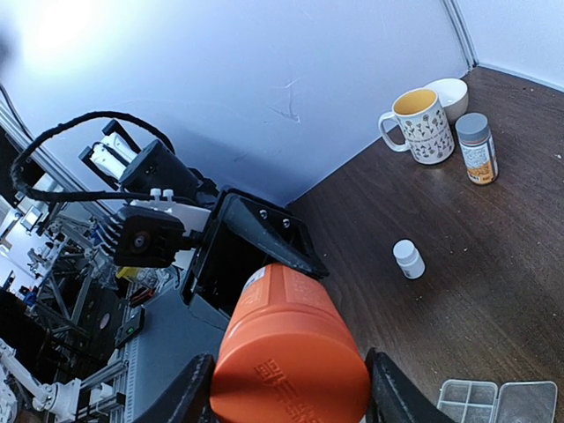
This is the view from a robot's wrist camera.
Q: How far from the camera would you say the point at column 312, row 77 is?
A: approximately 0.622 metres
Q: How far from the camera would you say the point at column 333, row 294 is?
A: approximately 0.462 metres
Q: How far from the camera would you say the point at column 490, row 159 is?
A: approximately 0.376 metres
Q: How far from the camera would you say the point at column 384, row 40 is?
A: approximately 0.605 metres
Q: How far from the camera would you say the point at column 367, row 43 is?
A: approximately 0.603 metres
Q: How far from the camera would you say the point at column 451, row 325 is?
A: approximately 0.317 metres
